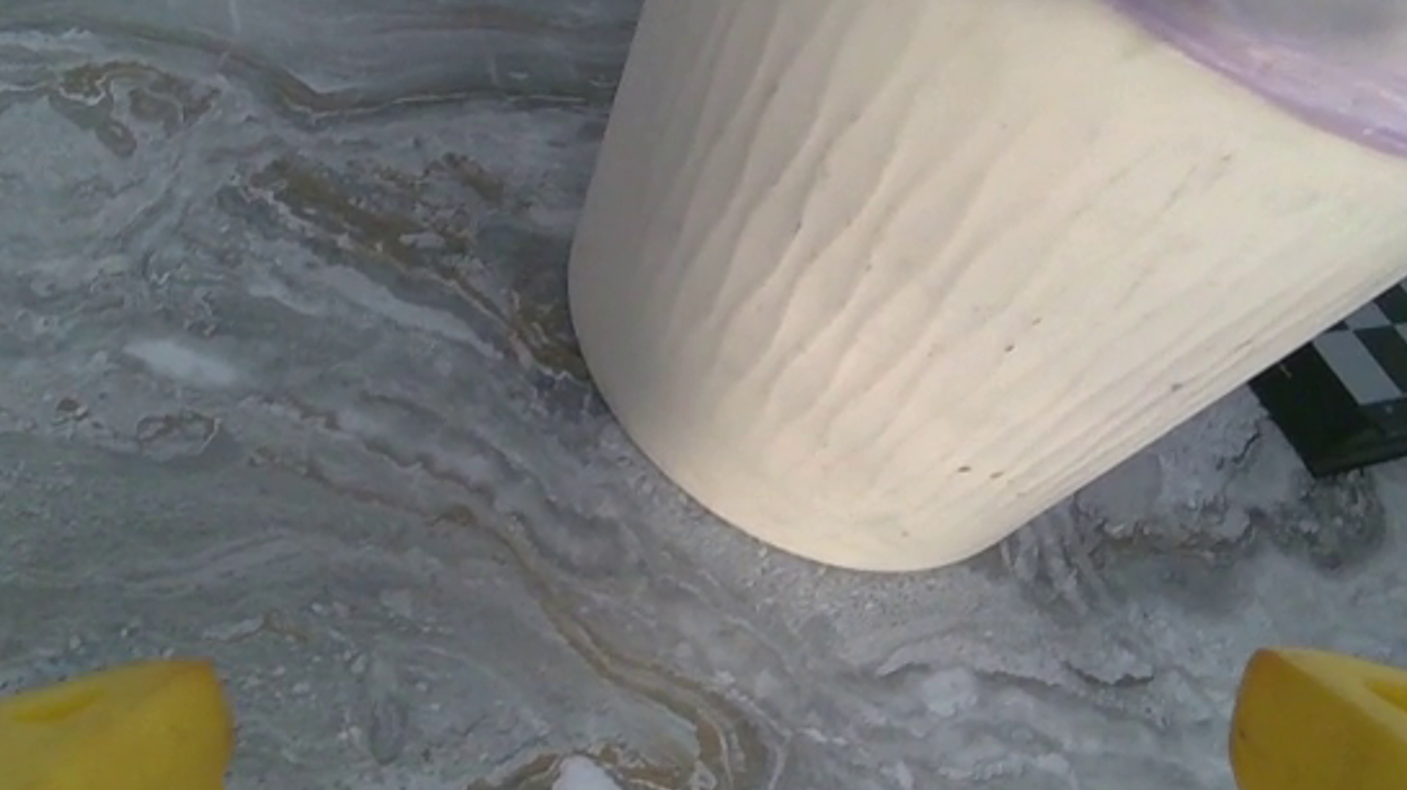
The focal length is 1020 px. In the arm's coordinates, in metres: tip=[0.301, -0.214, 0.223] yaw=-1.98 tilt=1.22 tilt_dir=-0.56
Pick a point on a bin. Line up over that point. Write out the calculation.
Bin: at (904, 280)
Where the gripper would land: below the image
Gap right in the image ~ 0.071 m
Gap up in the image ~ 0.139 m
Image right, in the arm's axes = (cos(yaw), sin(yaw)) = (cos(-1.98), sin(-1.98)) = (-0.398, -0.917)
Image up, in the arm's axes = (-sin(yaw), cos(yaw)) = (0.917, -0.398)
Move = gap right * image right + gap up * image up = 0.071 * (-0.398, -0.917) + 0.139 * (0.917, -0.398) = (0.099, -0.120) m
Target = tip + move = (0.301, -0.214) + (0.099, -0.120) = (0.400, -0.334) m
Distance to move = sqrt(0.099**2 + (-0.120)**2) = 0.156 m
Lined up before moving (within 0.02 m)? 0.156 >= 0.02, so no
